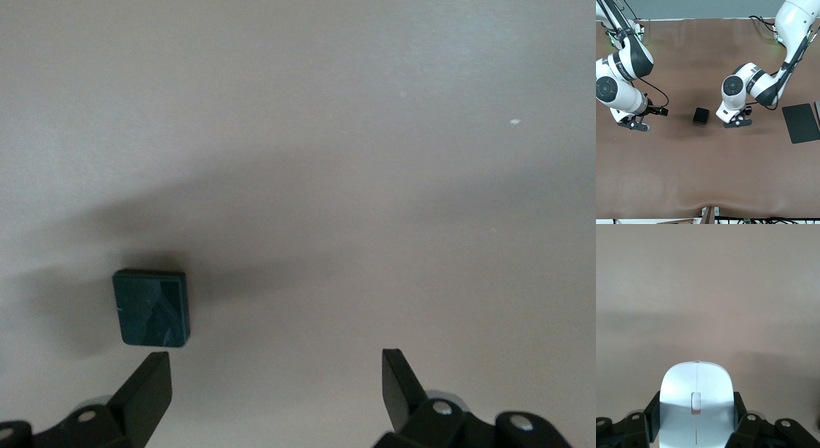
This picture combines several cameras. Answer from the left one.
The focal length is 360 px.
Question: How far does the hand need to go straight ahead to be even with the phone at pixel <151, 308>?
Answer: Roughly 20.7 cm.

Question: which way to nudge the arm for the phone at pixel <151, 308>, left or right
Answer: It's left for the phone at pixel <151, 308>.

